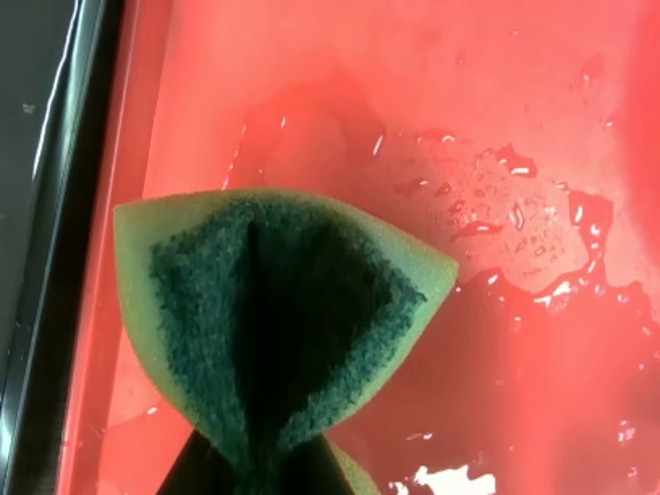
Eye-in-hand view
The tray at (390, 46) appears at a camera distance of 0.172 meters.
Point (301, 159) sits 0.168 meters from the camera.
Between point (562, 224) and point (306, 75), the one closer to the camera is point (306, 75).
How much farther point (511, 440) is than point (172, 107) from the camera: 0.089 meters.
